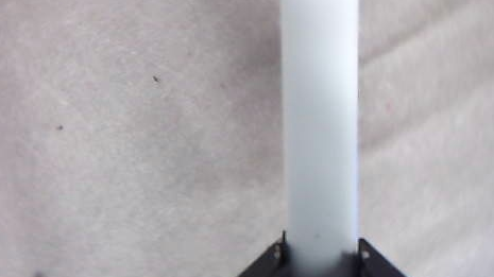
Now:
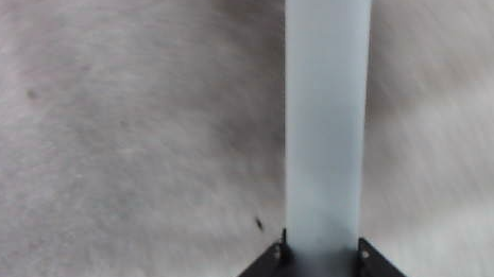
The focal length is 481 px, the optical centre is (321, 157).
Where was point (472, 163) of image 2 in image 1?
[470, 60]
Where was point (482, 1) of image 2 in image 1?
out of view
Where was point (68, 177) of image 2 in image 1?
[188, 129]
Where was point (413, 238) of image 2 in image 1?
[438, 121]
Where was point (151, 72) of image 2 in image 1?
[228, 47]
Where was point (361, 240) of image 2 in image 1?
on the gripper
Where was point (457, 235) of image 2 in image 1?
[469, 112]
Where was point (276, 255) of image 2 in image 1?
on the gripper
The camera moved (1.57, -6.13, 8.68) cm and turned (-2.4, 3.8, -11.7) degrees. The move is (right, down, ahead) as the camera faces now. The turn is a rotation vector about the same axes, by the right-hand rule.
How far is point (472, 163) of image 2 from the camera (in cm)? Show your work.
Match in image 1: (470, 60)
Lens distortion: small
With the camera's turn undone = (470, 60) rotated by (2.4, -3.8, 11.7) degrees = (455, 70)
Parallax in y = 70 − 163 = -93 px
Pixels from centre = 70 − 157 = -87 px
Depth = (focal length × move down − pixels from centre × move ahead) / parallax = (481 × (-6.13) − (-87) × 8.68) / (-93) = (-2948.53 − (-755.16)) / (-93) = -2193.37 / (-93) = 23.6 cm
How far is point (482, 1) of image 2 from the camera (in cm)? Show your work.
Match in image 1: out of view, so can't triangulate
Depth ≈ 24.1 cm
